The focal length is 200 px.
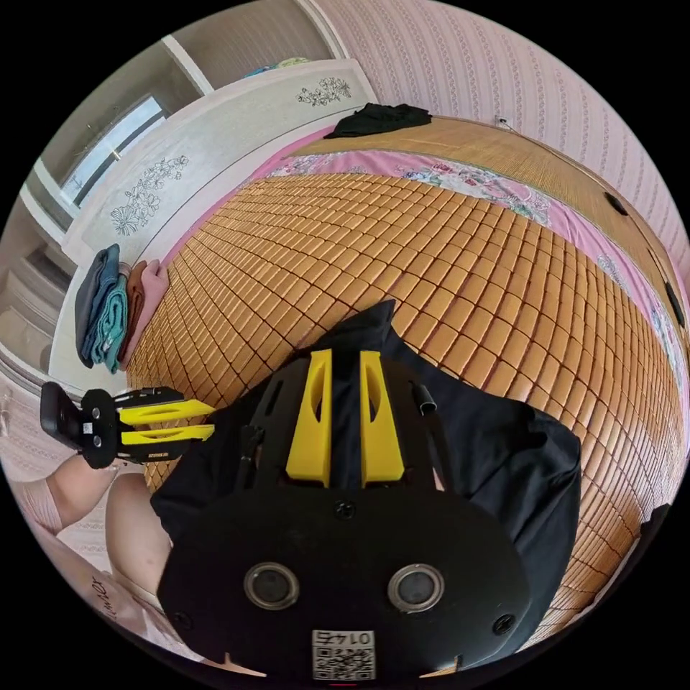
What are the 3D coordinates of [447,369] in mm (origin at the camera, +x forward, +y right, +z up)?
(187, 100, -18)

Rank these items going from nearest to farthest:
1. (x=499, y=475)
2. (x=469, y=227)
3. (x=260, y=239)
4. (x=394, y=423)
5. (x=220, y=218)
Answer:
(x=394, y=423) < (x=499, y=475) < (x=469, y=227) < (x=260, y=239) < (x=220, y=218)

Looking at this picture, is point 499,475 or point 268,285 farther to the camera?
point 268,285

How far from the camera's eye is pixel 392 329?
0.218 meters

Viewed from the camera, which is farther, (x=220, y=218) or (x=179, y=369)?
(x=220, y=218)

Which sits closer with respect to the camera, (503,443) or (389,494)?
(389,494)

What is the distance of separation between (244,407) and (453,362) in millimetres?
239

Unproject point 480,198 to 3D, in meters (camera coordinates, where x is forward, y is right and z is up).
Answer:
(0.259, 0.246, 0.282)

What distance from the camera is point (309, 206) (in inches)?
14.54

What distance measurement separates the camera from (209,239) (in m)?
0.477

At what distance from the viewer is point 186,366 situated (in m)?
0.298

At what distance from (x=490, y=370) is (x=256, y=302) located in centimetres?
32.6

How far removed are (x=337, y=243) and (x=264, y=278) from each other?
135mm

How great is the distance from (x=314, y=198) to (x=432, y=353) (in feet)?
1.398

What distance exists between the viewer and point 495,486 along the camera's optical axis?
0.132 metres

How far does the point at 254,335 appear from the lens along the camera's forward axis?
272mm

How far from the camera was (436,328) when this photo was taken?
20.6 centimetres

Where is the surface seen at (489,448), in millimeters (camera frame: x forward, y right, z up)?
(149, 133, -91)

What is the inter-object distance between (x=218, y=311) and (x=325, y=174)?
18.21 inches

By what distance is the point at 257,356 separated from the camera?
256 mm

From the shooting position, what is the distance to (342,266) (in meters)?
0.273

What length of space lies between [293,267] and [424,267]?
0.197 meters

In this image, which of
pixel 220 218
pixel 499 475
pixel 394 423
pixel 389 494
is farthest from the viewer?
pixel 220 218
